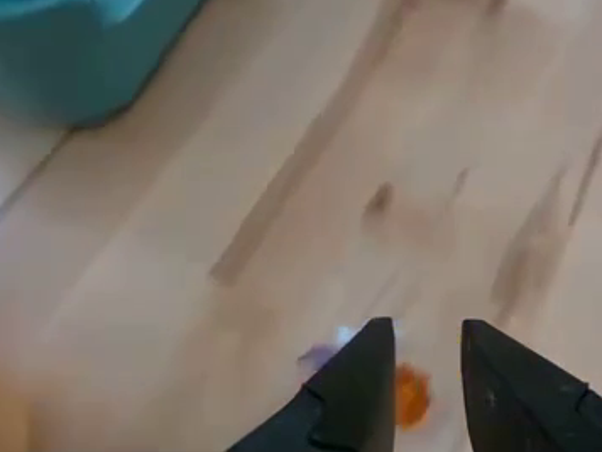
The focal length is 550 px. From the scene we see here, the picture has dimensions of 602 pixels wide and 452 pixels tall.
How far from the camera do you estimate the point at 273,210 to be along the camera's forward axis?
0.807ft

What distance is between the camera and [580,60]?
0.918 ft

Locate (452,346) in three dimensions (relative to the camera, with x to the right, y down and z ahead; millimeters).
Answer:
(62, 49, 215)

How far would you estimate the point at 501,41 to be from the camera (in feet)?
0.939

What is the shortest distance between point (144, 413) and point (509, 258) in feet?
0.527

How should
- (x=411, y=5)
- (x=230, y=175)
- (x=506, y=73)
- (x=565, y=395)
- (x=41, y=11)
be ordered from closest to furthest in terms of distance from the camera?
(x=565, y=395) < (x=41, y=11) < (x=230, y=175) < (x=506, y=73) < (x=411, y=5)

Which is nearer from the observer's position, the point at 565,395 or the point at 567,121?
the point at 565,395

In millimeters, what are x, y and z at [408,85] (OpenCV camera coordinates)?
(55, -71, 275)

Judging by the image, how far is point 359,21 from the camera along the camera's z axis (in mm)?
295

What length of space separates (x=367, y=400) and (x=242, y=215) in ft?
0.590

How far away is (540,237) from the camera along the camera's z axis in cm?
23.5

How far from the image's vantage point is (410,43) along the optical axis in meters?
0.287

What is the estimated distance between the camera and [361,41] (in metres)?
0.288

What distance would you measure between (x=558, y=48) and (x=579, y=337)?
0.530ft

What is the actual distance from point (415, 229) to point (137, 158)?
5.06 inches

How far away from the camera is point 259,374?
0.704 ft

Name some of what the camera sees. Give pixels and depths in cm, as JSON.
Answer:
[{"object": "little orange pumpkin", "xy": [411, 395], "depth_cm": 20.7}]

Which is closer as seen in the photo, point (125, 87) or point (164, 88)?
point (125, 87)
